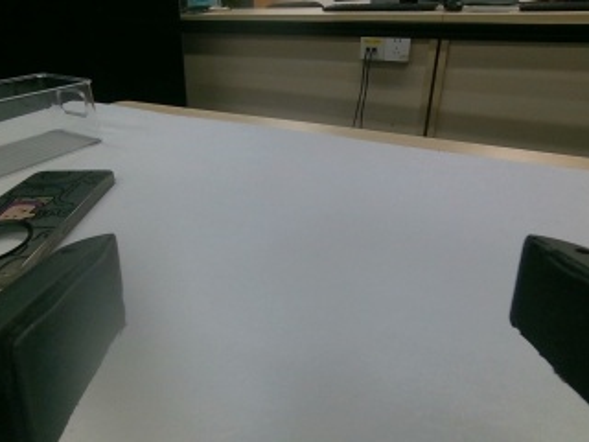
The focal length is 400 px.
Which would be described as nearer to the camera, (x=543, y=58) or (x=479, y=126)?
(x=543, y=58)

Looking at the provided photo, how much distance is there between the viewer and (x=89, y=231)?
302 mm

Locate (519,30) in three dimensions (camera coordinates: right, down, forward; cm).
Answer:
(69.5, -58.8, 125.2)

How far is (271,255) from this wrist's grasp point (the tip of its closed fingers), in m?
0.162

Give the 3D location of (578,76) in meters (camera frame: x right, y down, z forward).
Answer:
(0.925, -0.471, 1.329)

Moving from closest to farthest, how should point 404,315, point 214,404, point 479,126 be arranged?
point 214,404 < point 404,315 < point 479,126

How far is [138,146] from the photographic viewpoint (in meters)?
0.469

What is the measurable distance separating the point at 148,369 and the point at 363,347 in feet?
0.349

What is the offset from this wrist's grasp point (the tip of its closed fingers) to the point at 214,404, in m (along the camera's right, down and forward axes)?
(-0.040, 0.074, 0.061)

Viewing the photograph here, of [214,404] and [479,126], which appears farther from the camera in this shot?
[479,126]

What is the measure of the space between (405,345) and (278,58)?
1.579 m

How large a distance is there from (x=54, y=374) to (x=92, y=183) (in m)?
0.326

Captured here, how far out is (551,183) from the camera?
1.202 feet

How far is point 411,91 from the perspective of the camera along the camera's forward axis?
4.929ft

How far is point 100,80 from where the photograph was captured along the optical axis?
3.805 feet

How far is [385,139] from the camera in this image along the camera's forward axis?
0.537 m

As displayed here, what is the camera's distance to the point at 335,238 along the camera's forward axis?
0.291 meters

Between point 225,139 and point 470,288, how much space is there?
340 millimetres

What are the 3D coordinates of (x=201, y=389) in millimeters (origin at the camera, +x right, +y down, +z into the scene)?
(-42, 77, 180)

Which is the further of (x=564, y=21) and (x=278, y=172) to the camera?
(x=564, y=21)

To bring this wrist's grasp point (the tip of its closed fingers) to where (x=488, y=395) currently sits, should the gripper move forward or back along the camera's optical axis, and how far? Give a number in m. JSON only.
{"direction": "forward", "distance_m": 0.065}

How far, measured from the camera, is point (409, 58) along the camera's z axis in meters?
1.451

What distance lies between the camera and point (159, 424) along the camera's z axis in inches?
6.52

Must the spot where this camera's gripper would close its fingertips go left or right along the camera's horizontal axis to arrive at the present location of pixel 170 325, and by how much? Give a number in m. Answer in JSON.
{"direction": "left", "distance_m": 0.072}

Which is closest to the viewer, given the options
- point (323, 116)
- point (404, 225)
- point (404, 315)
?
point (404, 315)

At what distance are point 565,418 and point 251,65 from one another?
168.5 centimetres

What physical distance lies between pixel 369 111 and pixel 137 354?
1.520 metres
